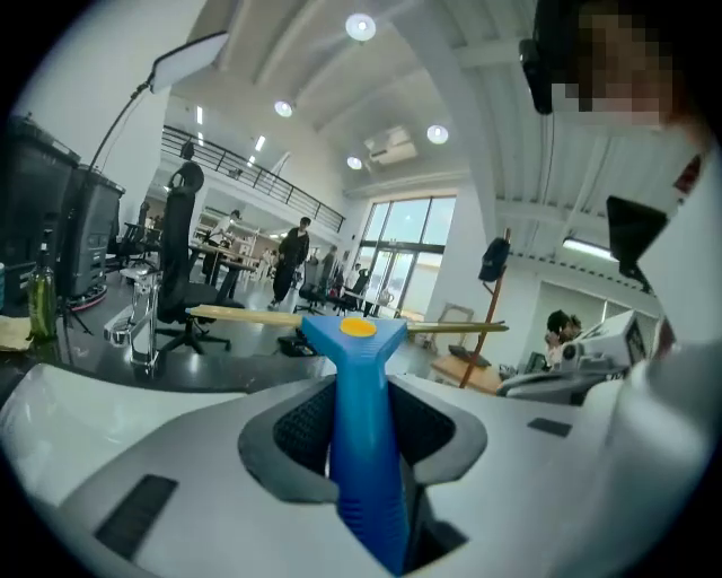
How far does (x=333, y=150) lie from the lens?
569.6 centimetres

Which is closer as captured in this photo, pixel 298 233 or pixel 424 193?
pixel 298 233

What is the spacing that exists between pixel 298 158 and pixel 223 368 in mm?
7703

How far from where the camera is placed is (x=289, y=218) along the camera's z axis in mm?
5703

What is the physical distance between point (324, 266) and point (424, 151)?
465.0 centimetres

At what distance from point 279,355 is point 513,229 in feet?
12.948

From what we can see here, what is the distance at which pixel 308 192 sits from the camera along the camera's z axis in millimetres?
6045

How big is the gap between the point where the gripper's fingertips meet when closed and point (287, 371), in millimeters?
396

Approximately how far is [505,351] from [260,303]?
5.216 m

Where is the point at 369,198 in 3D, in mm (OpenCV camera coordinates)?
(387, -3845, 6526)

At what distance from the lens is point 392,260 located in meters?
5.760

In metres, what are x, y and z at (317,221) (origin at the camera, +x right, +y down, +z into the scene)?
(-1.700, -2.770, 6.432)

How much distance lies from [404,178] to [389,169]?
1.070 m

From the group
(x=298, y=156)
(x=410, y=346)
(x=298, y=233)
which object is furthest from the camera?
(x=298, y=156)

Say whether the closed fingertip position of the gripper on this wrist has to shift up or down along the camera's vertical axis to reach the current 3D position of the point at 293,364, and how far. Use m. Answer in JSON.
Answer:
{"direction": "down", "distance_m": 0.162}

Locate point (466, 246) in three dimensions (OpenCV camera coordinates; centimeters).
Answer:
(273.5, -114.2, 389.9)

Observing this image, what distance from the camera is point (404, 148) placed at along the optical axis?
13.967 feet

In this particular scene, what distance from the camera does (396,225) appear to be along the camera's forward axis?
19.171ft

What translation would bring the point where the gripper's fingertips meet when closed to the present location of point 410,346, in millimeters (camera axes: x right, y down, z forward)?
(1093, 1163, 3469)

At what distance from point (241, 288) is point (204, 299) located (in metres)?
3.415

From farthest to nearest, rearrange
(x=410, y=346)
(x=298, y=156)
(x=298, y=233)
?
1. (x=298, y=156)
2. (x=410, y=346)
3. (x=298, y=233)

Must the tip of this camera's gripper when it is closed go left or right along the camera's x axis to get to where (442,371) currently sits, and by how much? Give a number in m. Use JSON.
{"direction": "right", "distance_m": 0.605}

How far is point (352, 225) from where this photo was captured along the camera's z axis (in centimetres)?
684.4

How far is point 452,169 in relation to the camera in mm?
3900

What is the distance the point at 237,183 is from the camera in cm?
412.3

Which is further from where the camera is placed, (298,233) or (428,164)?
(428,164)

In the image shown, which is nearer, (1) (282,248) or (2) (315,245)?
(1) (282,248)
